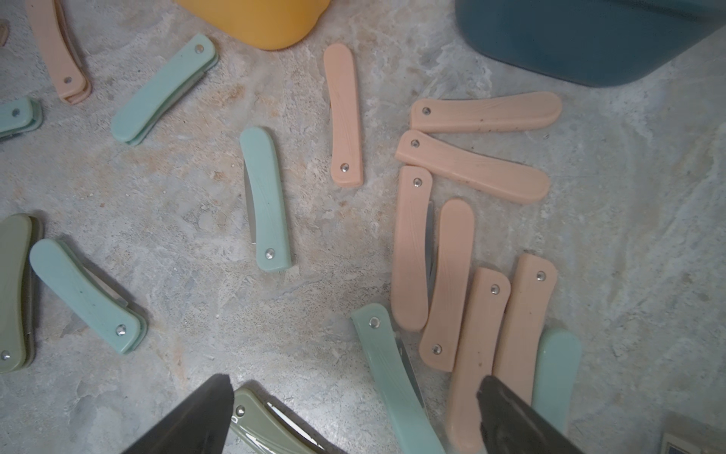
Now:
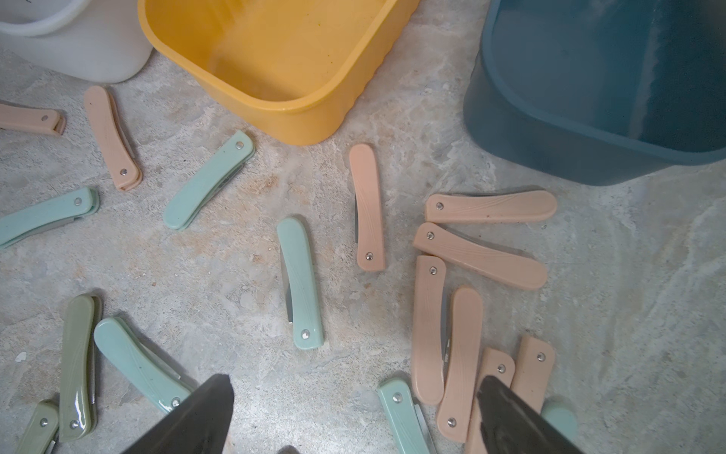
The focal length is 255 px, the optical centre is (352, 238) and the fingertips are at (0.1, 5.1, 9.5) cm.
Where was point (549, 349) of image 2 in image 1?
[550, 268]
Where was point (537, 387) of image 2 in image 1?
[536, 310]
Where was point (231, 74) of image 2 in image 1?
out of view
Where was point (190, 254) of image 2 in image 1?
[143, 171]
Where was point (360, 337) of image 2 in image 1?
[333, 260]
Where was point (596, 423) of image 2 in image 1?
[604, 353]
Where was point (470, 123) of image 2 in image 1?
[464, 20]
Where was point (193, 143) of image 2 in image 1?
[149, 52]
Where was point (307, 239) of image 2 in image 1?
[274, 153]
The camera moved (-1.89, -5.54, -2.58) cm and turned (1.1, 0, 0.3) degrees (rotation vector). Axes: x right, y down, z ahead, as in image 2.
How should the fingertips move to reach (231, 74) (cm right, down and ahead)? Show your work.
Same point in image 1: out of view, so can't triangulate
Depth by eye ≈ 24.0 cm
Right of the camera ≈ -11.5 cm
Down from the camera ≈ -14.5 cm
Offset = (right, down, depth) - fingertips = (-11.5, -14.5, 24.0) - (0.1, 5.1, 9.5) = (-11.6, -19.6, 14.5) cm
Between the fingers? no
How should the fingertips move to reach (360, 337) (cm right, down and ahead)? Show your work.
Same point in image 1: (333, 260)
Lens distortion: small, but non-square pixels can throw off triangulation
Depth by eye ≈ 20.1 cm
Right of the camera ≈ 0.6 cm
Down from the camera ≈ 7.2 cm
Offset = (right, down, depth) - fingertips = (0.6, 7.2, 20.1) - (0.1, 5.1, 9.5) = (0.5, 2.1, 10.6) cm
Between the fingers? no
